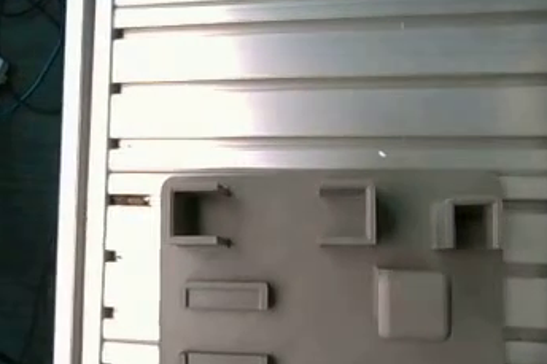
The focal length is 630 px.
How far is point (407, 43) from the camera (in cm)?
40.4
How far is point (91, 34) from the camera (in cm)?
44.3
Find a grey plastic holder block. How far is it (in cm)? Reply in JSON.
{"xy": [315, 320], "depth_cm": 40.4}
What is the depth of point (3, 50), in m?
1.331
